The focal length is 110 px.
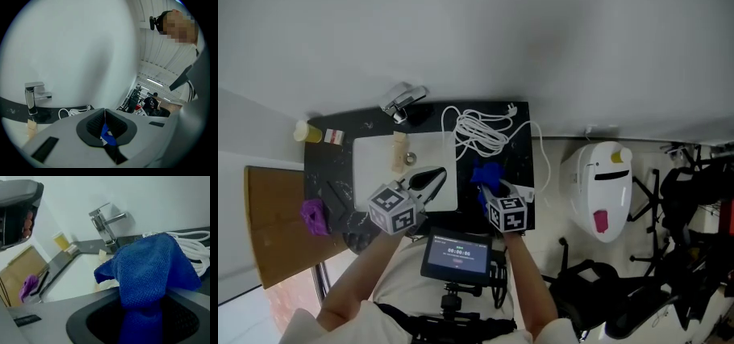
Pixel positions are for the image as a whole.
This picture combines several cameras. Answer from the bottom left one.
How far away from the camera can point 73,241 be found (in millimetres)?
843

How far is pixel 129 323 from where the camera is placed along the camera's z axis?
0.09 m

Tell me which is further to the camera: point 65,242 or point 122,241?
point 65,242

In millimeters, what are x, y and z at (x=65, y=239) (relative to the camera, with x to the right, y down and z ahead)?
(-267, -131, 750)

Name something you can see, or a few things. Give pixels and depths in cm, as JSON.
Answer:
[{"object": "blue cloth", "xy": [148, 264], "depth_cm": 8.6}]

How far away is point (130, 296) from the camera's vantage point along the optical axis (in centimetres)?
8.6

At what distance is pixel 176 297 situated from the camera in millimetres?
72

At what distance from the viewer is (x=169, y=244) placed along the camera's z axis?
86mm

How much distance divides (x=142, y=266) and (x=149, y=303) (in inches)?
1.22

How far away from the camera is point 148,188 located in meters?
0.30

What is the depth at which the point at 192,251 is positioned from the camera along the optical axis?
20.4cm

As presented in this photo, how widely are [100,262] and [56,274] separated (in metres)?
0.27

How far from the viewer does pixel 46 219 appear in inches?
35.03

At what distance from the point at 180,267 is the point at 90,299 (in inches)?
3.44

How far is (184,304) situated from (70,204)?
2.383ft

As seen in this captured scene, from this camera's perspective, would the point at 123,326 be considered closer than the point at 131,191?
Yes

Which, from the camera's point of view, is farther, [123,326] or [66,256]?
[66,256]

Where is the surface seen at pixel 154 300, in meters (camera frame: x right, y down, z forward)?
(0.038, 0.035, 0.081)
